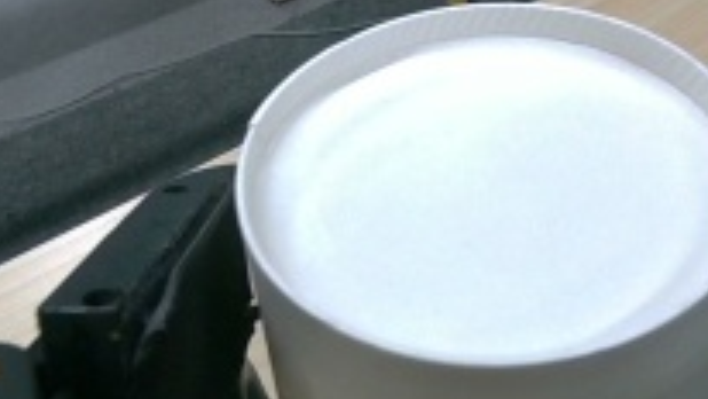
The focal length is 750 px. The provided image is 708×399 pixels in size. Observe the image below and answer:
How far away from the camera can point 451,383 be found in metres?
0.067

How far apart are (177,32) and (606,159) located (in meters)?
1.595

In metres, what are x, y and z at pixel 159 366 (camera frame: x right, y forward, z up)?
(-0.019, 0.076, -0.016)

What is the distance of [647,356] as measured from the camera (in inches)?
2.61

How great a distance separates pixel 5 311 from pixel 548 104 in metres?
0.255

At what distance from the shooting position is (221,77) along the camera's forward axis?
4.790 feet

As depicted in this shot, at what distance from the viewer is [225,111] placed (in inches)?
54.59

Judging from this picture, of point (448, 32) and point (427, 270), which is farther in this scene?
point (448, 32)

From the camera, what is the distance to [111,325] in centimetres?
7.1

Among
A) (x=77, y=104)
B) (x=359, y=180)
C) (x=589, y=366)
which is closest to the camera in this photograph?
(x=589, y=366)

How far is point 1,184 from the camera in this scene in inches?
52.52

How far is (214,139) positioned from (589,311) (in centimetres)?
129.7

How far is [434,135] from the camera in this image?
90 mm

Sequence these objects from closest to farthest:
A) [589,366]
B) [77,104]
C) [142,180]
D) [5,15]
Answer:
[589,366] → [142,180] → [77,104] → [5,15]

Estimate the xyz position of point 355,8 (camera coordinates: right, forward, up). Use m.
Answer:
(0.006, 1.556, 0.401)

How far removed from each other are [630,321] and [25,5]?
1.893 metres

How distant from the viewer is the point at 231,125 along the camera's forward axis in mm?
1353

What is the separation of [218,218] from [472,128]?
0.105 ft

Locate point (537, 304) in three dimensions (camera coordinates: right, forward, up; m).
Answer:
(0.018, 0.072, -0.010)

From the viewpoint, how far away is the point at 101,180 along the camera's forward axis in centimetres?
130.4

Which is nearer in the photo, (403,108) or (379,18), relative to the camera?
(403,108)
